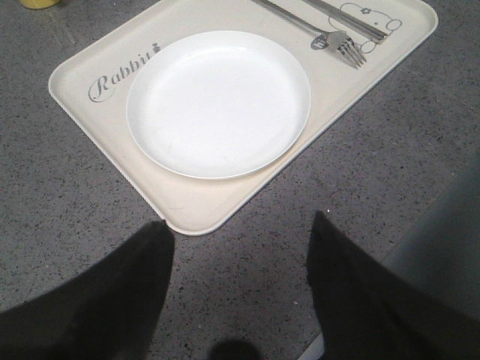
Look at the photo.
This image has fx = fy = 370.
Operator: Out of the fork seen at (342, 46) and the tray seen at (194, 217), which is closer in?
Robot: The tray
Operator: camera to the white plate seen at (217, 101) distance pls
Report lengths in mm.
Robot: 385mm
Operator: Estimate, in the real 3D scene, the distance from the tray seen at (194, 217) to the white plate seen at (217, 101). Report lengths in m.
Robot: 0.128m
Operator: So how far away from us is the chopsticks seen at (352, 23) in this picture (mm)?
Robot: 430mm
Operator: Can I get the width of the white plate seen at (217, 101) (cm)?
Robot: 18.3cm
